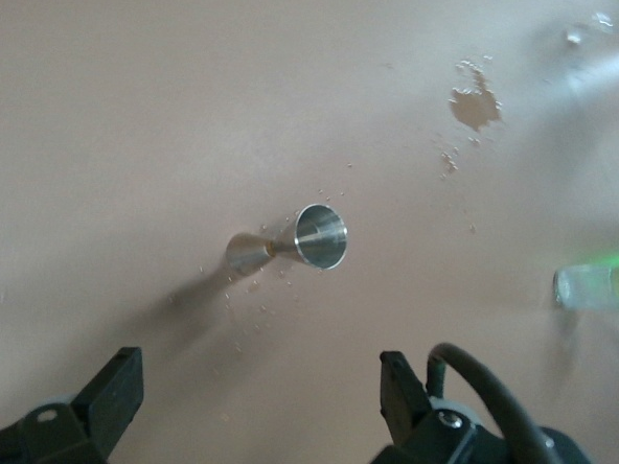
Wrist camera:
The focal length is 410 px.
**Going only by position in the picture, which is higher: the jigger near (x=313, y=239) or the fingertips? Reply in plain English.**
The jigger near (x=313, y=239) is higher in the picture.

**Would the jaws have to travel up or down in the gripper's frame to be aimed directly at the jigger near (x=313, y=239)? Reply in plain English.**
For pointing at the jigger near (x=313, y=239), the required vertical shift in the tool frame is up.

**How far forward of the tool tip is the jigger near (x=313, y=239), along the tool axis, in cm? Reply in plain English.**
The approach-axis offset between the TCP and the jigger near (x=313, y=239) is 15.2cm.

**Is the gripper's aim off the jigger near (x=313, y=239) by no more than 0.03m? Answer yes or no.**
No.

